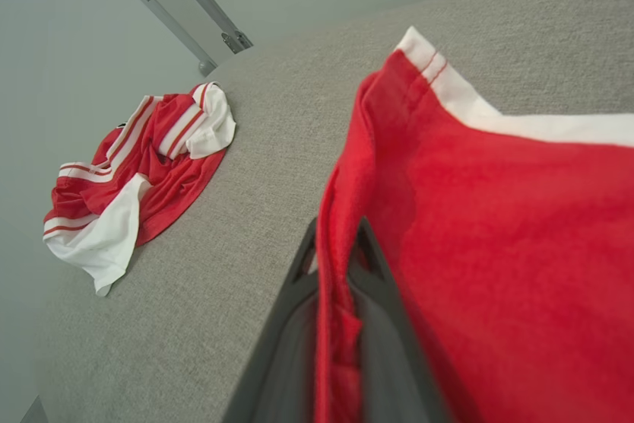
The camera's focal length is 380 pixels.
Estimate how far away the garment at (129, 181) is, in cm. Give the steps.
True size ~ 22.0 cm
Edges: (58, 257), (219, 87)
Apparent size = sqrt((219 - 58)**2 + (257 - 87)**2) = 234 px
Depth = focal length * true size / apparent size = 380 * 22.0 / 234 = 35.7 cm
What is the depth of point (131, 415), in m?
0.237
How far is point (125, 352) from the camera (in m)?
0.274
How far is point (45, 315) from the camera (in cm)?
41.2
